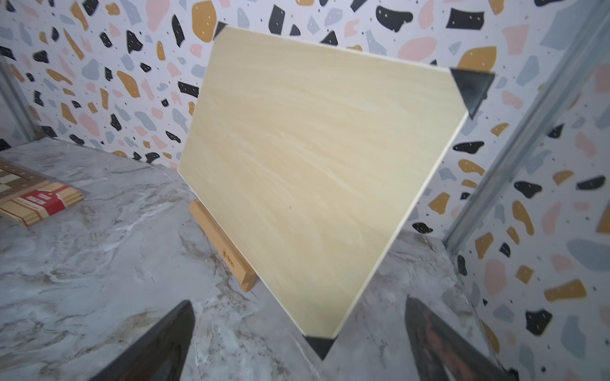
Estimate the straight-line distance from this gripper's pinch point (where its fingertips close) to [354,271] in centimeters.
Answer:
14.3

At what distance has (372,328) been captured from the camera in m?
0.323

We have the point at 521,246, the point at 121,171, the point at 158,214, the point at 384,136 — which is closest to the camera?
the point at 384,136

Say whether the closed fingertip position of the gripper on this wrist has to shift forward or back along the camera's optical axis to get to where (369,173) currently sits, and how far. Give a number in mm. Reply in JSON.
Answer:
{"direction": "forward", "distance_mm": 124}

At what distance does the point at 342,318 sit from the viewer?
9.03 inches

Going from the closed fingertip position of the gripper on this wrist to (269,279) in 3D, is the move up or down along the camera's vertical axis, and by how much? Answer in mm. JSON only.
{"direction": "down", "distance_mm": 66}

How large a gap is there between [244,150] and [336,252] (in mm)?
206

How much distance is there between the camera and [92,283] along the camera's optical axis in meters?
0.317

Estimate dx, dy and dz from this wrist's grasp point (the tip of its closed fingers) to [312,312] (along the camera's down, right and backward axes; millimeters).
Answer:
(84, 14, -156)

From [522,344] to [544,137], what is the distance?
0.315 metres

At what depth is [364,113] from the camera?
0.225m

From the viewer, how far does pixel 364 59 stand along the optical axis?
229mm

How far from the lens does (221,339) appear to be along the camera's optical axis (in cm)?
28.5

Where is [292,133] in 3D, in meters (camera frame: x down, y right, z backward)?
(-0.069, -0.011, -0.284)

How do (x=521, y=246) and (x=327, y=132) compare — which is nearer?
(x=327, y=132)

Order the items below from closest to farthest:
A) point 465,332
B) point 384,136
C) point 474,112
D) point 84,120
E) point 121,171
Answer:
1. point 474,112
2. point 384,136
3. point 465,332
4. point 121,171
5. point 84,120

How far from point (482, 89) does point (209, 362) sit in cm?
38.6

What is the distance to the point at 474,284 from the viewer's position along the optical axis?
0.439 m

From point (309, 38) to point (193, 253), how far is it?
422 mm

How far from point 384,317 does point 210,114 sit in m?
0.448

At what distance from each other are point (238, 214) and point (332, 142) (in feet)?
0.623

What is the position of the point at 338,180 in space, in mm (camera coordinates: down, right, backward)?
(-10, 43, -240)

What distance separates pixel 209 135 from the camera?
1.335ft

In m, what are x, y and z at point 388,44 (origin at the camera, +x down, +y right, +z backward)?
(-0.236, 0.154, -0.373)

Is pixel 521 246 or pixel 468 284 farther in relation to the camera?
pixel 468 284

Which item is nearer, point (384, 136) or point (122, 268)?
point (384, 136)

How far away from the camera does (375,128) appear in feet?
0.713
